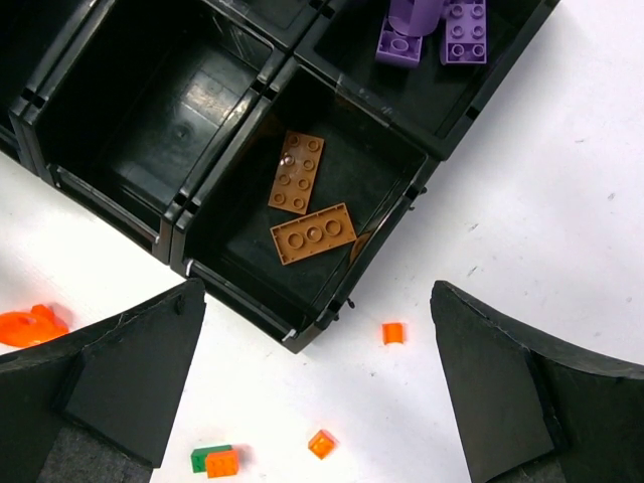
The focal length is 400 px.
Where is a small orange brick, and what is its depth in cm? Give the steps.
Location: (222, 463)
Opposite edges: (207, 466), (237, 461)
Apparent size = sqrt((237 - 207)^2 + (466 - 461)^2) = 30 px
Real size ≈ 2.5 cm
Distance = focal length * real size / apparent size = 400 * 2.5 / 30 = 33.3 cm
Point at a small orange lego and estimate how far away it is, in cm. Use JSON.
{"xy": [323, 443], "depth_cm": 33.1}
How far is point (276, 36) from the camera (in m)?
0.246
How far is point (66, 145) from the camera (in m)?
0.289
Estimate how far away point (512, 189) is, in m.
0.333
